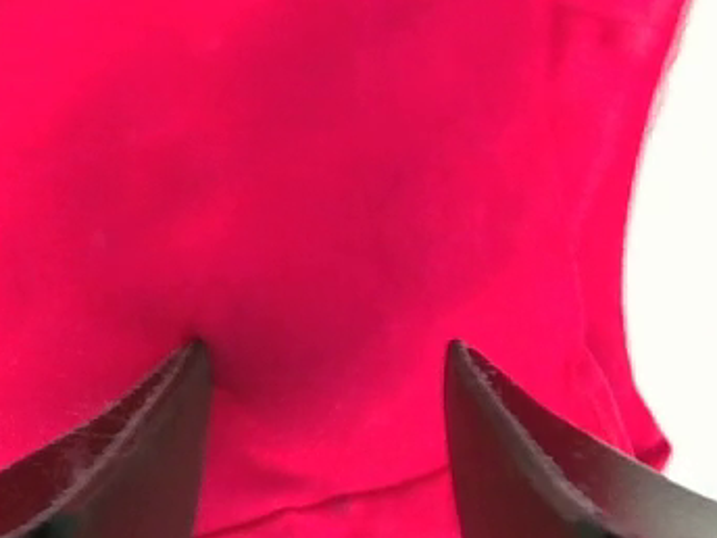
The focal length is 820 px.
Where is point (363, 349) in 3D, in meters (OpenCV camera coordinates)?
(0.001, 0.017, 0.171)

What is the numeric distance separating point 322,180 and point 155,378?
2.11 inches

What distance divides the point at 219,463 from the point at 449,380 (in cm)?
5.9

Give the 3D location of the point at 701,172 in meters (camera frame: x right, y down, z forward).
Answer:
(0.084, -0.024, 0.201)

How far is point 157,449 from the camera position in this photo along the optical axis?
0.103 m

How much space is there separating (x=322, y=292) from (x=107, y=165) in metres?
0.049

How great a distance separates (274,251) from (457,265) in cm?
4.0

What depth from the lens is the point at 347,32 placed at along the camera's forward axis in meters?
0.151

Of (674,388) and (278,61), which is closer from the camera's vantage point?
(278,61)

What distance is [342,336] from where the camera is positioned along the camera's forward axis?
169mm

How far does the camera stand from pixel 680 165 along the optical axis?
0.197 meters

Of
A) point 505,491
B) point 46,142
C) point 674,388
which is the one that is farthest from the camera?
point 674,388

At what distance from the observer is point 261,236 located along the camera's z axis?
157 millimetres

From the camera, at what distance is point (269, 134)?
0.498 feet

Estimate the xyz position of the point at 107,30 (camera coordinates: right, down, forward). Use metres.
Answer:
(-0.043, -0.041, 0.138)

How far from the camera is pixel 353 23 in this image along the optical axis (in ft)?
0.494

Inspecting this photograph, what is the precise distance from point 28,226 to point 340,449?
80 mm

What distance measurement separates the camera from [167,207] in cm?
15.0

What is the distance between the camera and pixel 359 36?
0.498ft

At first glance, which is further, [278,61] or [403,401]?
[403,401]

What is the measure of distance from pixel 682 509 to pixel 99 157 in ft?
0.361

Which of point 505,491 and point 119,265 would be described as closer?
point 505,491

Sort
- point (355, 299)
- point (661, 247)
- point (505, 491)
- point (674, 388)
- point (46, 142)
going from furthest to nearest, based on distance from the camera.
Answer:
point (674, 388) > point (661, 247) > point (355, 299) > point (46, 142) > point (505, 491)
